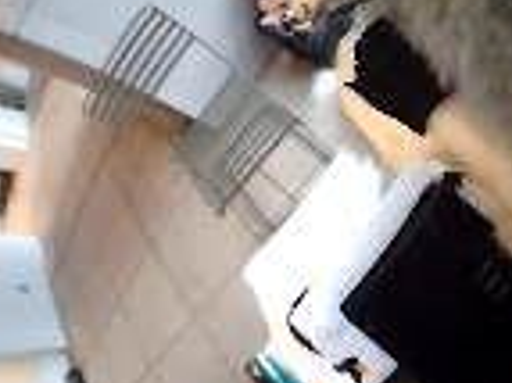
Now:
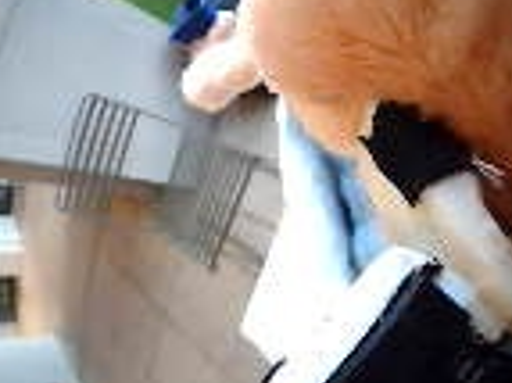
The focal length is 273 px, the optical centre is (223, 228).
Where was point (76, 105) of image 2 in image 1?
[133, 12]
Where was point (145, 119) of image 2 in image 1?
[197, 47]
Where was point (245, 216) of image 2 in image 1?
[263, 175]
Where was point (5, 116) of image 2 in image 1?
[57, 5]
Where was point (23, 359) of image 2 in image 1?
[0, 254]
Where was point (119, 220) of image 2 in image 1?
[136, 142]
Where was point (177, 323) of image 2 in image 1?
[163, 257]
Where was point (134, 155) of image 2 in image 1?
[175, 79]
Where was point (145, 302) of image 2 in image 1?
[137, 228]
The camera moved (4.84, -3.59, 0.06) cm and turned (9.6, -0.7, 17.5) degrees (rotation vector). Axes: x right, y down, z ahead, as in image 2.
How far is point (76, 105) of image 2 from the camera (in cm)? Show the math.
In image 1: (133, 12)
Lens distortion: too large to triangulate
Estimated depth: about 101.1 cm
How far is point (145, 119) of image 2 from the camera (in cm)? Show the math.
In image 1: (197, 47)
Lens distortion: too large to triangulate
Estimated depth: about 125.3 cm
